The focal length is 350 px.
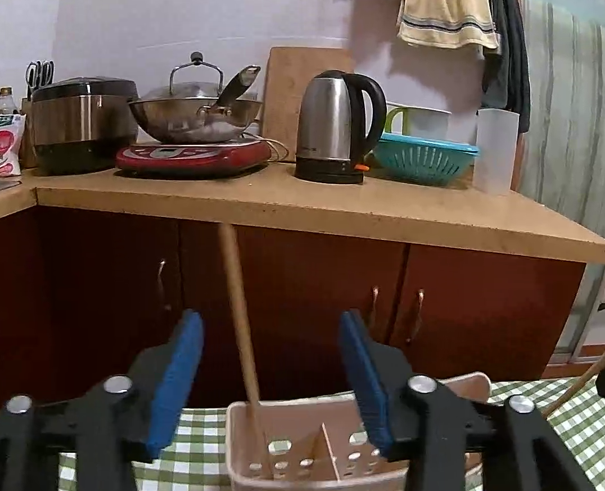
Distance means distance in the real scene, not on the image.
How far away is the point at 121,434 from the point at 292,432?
0.168 meters

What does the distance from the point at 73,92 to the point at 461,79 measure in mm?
1068

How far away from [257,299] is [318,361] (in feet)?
0.515

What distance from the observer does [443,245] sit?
0.482 metres

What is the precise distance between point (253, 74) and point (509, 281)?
0.531 metres

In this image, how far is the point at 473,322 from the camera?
1.741 feet

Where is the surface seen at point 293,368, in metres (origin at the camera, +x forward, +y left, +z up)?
(0.601, 0.013, -0.223)

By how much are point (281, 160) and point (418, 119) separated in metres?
0.398

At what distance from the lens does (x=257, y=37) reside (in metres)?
0.930

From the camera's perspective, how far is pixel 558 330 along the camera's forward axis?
0.518 meters

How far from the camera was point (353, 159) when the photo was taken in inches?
26.46

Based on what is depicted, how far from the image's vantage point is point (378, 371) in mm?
87

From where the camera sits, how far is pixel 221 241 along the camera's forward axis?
524mm

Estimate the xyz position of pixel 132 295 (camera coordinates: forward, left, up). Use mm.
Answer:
(604, 323, -98)

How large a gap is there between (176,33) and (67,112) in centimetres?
53.4

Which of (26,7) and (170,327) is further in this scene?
(26,7)

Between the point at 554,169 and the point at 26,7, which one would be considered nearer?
the point at 26,7

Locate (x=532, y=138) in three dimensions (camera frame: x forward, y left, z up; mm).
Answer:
(1145, -958, 422)

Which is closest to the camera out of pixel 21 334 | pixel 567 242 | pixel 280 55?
pixel 567 242

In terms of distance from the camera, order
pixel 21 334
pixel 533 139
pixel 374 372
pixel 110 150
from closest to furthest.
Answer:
pixel 374 372, pixel 21 334, pixel 110 150, pixel 533 139

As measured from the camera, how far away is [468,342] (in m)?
0.545

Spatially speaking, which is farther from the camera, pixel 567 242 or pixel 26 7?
pixel 26 7

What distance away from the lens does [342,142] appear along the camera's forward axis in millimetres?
663
